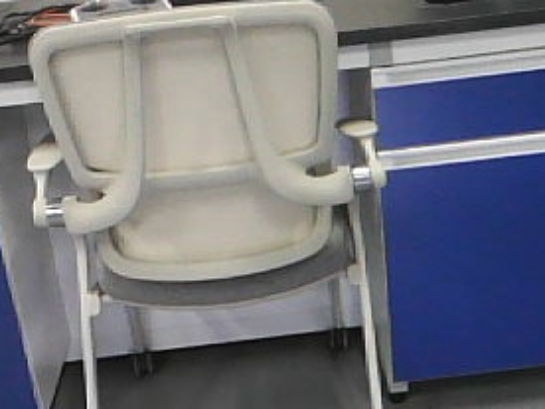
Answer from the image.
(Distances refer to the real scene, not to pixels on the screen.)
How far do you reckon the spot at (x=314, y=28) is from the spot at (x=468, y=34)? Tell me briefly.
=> About 0.34 meters.
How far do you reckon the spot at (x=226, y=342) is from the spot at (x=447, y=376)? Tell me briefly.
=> About 0.56 meters.
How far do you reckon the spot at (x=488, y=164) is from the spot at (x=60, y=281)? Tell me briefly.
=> About 0.96 meters.
